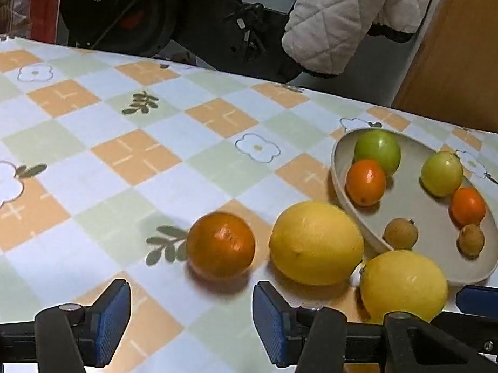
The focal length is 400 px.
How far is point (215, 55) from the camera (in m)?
1.16
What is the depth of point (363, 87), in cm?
124.7
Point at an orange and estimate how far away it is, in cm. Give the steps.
Pixel: (220, 246)
Edges: (187, 260), (252, 232)
Span in pixels = √((252 − 187)² + (260 − 232)²) = 71 px
Physical span ≈ 4.4 cm
Depth = focal length × physical span / span in pixels = 400 × 4.4 / 71 = 24.8 cm
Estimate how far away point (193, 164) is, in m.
0.34
